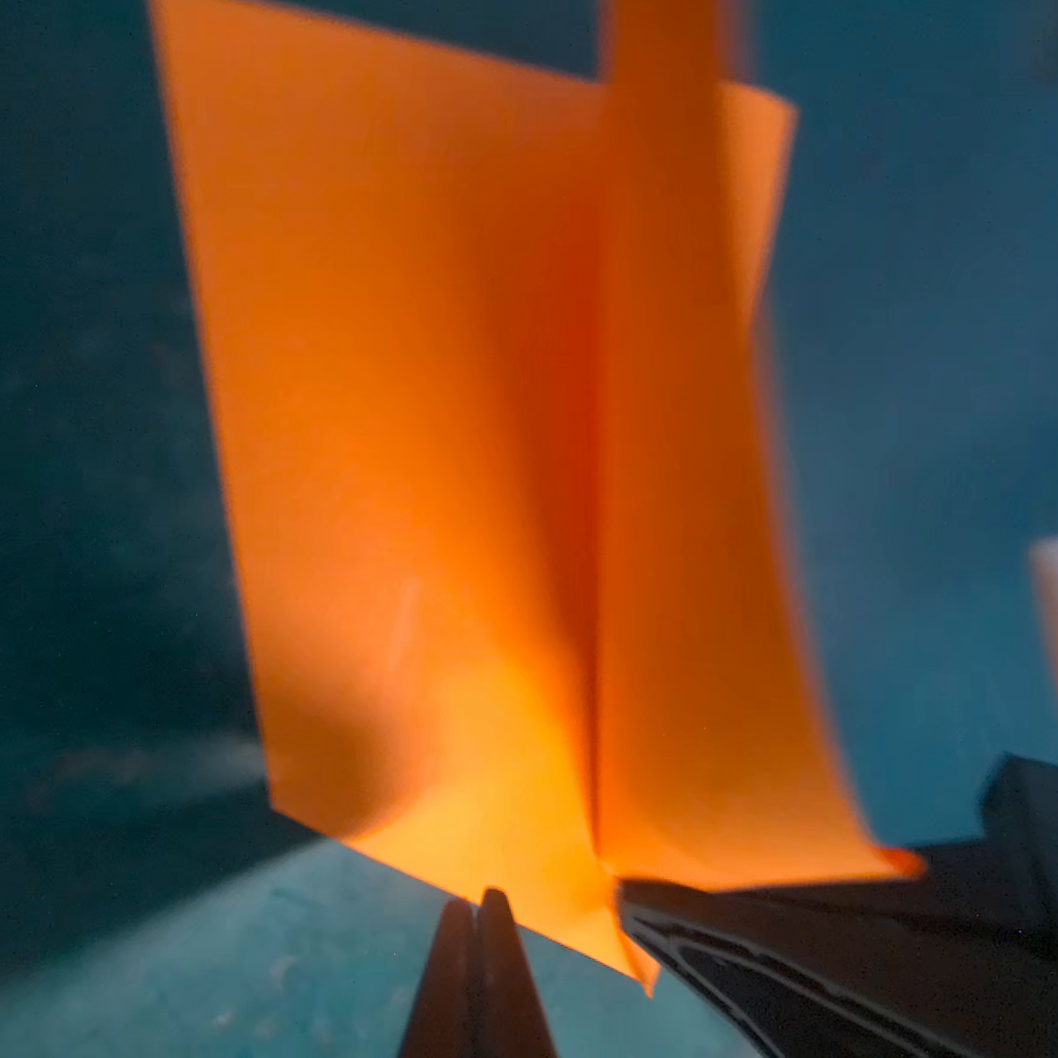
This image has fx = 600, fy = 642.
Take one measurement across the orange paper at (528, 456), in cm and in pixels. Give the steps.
Actual span ≈ 18.1 cm
Edges: (470, 54), (601, 961)
Span in pixels = √((601 - 470)² + (961 - 54)²) = 916 px
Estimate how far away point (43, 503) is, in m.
0.071
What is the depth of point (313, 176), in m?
0.075
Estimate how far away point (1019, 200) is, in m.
0.152
